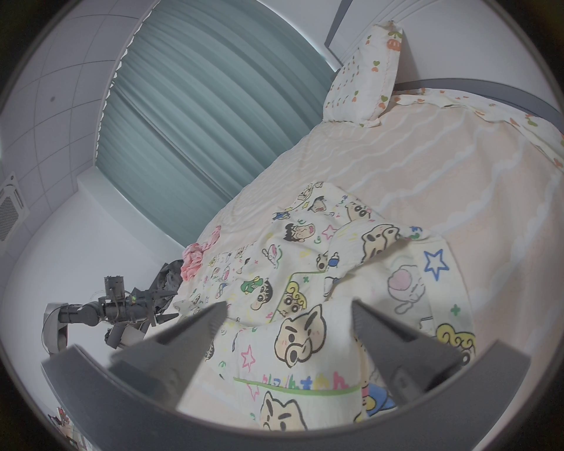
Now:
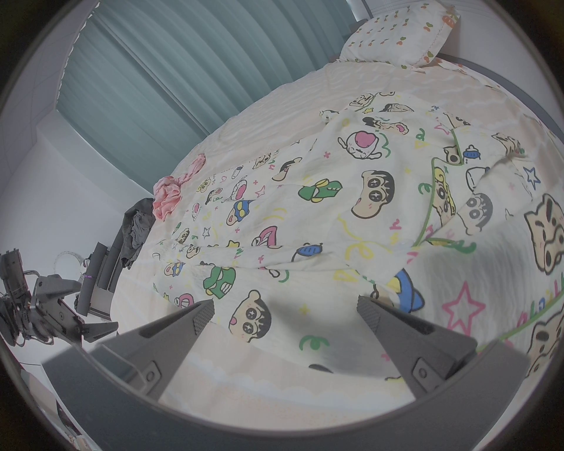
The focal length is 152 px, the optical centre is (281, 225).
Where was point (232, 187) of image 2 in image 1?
[223, 270]
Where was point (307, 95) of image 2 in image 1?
[287, 176]
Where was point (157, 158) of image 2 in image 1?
[189, 218]
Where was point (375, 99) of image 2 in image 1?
[313, 190]
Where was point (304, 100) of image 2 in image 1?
[282, 184]
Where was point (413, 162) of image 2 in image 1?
[290, 273]
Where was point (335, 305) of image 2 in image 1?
[236, 352]
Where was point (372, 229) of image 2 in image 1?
[257, 317]
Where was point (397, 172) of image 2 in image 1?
[278, 281]
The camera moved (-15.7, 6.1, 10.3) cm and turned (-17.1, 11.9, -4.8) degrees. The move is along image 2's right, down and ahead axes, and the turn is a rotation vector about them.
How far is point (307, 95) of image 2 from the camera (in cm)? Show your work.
Match in image 1: (287, 176)
Lens distortion: too large to triangulate
Depth ≈ 40.2 cm
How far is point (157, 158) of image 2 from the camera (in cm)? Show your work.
Match in image 1: (189, 218)
Lens distortion: too large to triangulate
Depth ≈ 151.7 cm
